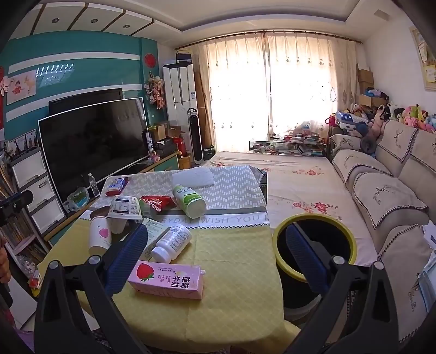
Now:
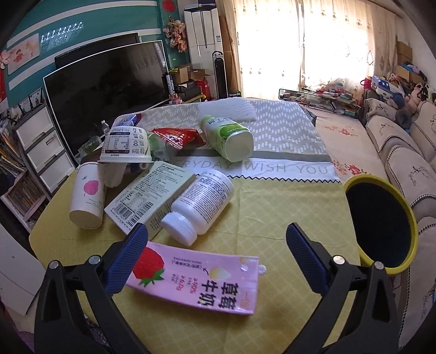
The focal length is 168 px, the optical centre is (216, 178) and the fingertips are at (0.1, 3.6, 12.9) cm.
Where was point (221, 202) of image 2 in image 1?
[183, 241]
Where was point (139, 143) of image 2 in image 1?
[135, 207]
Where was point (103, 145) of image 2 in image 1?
[109, 205]
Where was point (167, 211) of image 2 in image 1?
[154, 246]
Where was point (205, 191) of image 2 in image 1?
[174, 235]
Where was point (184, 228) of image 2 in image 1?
[163, 254]
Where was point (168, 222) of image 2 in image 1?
[155, 251]
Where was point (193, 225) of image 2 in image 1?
[168, 253]
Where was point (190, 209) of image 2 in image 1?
[166, 245]
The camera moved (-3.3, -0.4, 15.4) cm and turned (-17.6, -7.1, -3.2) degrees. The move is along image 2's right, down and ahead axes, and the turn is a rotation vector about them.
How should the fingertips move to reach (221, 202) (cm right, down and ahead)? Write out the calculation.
Same point in image 1: (183, 241)
Lens distortion: too large to triangulate
Depth ~ 18.3 cm
Right of the camera = (x - centre x) * depth / focal length = (221 - 216) * 18.3 / 168 = 0.5 cm
Down from the camera = (y - centre y) * depth / focal length = (202 - 178) * 18.3 / 168 = 2.6 cm
Offset = (right, down, depth) - fingertips = (0.5, 2.6, 18.3) - (0.1, 3.6, 12.9) = (0.4, -1.0, 5.4) cm
Between the fingers? no
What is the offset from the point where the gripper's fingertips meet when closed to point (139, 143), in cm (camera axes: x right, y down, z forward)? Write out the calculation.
Same point in image 1: (135, 207)
Lens distortion: too large to triangulate
Depth ~ 21.8 cm
Right of the camera ~ -10.9 cm
Down from the camera ~ -4.9 cm
Offset = (right, down, depth) - fingertips = (-10.9, -4.9, 21.8) - (0.1, 3.6, 12.9) = (-11.0, -8.5, 8.9) cm
Between the fingers? no
